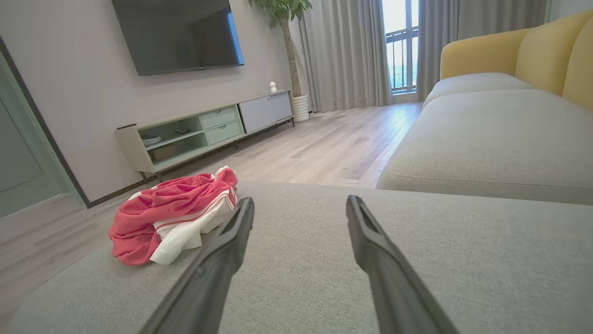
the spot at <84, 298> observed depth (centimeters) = 30.7
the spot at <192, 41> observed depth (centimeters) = 218.5
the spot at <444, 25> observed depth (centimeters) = 270.9
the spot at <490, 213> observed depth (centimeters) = 29.3
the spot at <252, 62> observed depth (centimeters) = 293.2
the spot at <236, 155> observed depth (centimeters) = 239.7
